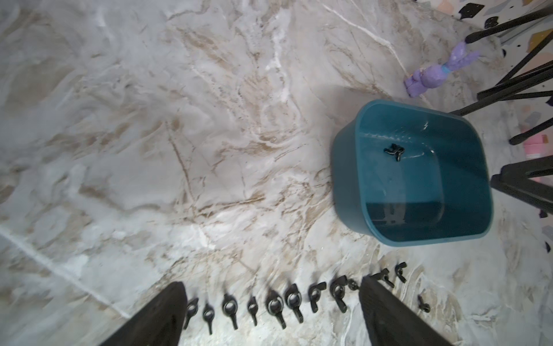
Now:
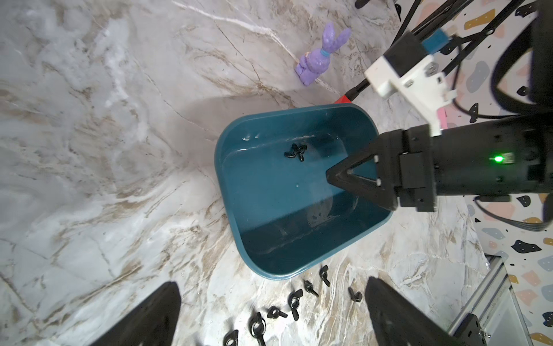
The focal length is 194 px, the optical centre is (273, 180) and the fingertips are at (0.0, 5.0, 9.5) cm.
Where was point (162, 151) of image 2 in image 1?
[294, 115]
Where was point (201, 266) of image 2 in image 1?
[304, 217]
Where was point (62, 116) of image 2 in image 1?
[239, 68]
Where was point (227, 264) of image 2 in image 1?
[323, 224]
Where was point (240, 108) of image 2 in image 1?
[355, 99]
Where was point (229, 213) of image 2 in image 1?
[349, 175]
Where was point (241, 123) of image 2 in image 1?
[377, 104]
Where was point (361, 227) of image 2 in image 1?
[444, 235]
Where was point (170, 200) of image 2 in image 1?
[293, 155]
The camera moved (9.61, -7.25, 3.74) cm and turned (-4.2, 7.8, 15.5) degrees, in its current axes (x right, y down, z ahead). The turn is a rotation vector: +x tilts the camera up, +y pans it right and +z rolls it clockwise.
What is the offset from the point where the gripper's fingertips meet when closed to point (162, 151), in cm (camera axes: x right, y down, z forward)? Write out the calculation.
In image 1: (294, 115)
Lens distortion: small
With the camera's turn undone = (294, 115) rotated by (4.2, -7.8, -15.5) degrees = (247, 99)
Disparity in x = 247 - 162 = 85 px
Pixels from centre = 247 - 273 = -26 px
Depth = (focal length · move right - pixels from centre · move ahead) / disparity = (194 · 9.61 - (-26) · 3.74) / 85 = (1864.34 - (-97.24)) / 85 = 1961.58 / 85 = 23.1 cm
Right of the camera ≈ -13.2 cm
Down from the camera ≈ -3.2 cm
From the fingertips = (right, down, depth) - fingertips = (-13.2, -3.2, 23.1) - (0.0, 5.0, 9.5) = (-13.2, -8.2, 13.6) cm
If I closed now, would that point be between the fingertips? no
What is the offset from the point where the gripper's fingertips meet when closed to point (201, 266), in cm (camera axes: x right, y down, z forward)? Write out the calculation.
In image 1: (304, 217)
Lens distortion: small
With the camera's turn undone = (304, 217) rotated by (4.2, -7.8, -15.5) degrees = (284, 196)
Disparity in x = 284 - 201 = 83 px
Pixels from centre = 284 - 273 = 11 px
Depth = (focal length · move right - pixels from centre · move ahead) / disparity = (194 · 9.61 - 11 · 3.74) / 83 = (1864.34 - 41.14) / 83 = 1823.2 / 83 = 22.0 cm
Right of the camera ≈ -8.1 cm
Down from the camera ≈ 9.1 cm
From the fingertips = (right, down, depth) - fingertips = (-8.1, 9.1, 22.0) - (0.0, 5.0, 9.5) = (-8.1, 4.1, 12.5) cm
If I closed now, would that point be between the fingertips? no
